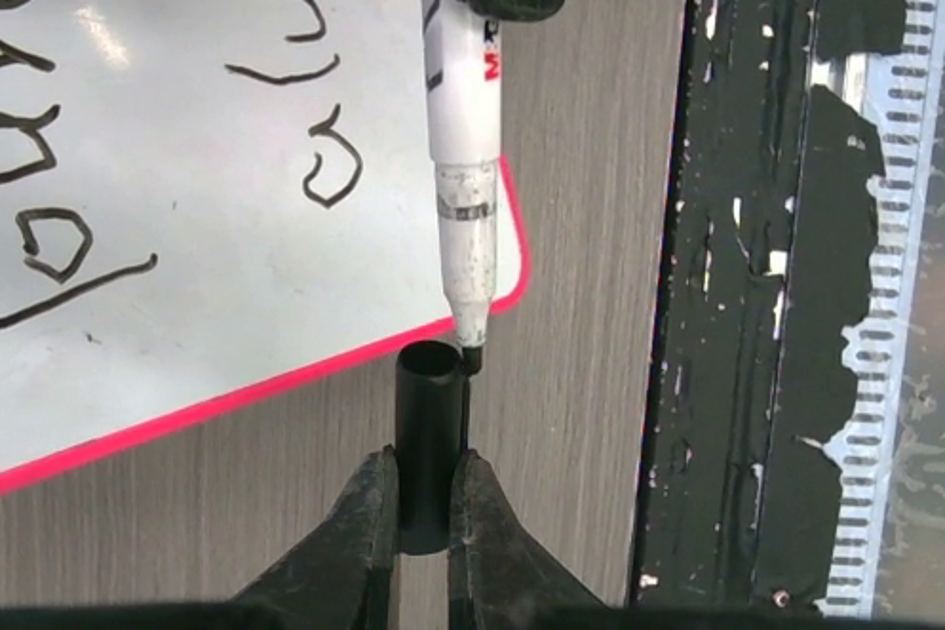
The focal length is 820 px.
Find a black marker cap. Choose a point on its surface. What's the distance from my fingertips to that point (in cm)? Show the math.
Where the fingertips would meet: pixel (419, 471), depth: about 14.9 cm
Black marker cap: pixel (430, 421), depth: about 13.0 cm
Ahead = object depth - fingertip depth = 13.0 - 14.9 = -1.9 cm
Right of the fingertips: about 0.2 cm
Down from the fingertips: about -1.0 cm
Total distance = sqrt(ahead^2 + right^2 + down^2) = sqrt((-1.9)^2 + 0.2^2 + (-1.0)^2) = 2.2 cm
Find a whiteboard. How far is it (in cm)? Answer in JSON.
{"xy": [179, 82], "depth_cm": 26.9}
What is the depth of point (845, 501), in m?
0.432
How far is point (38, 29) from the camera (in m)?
0.238
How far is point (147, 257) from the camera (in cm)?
25.6
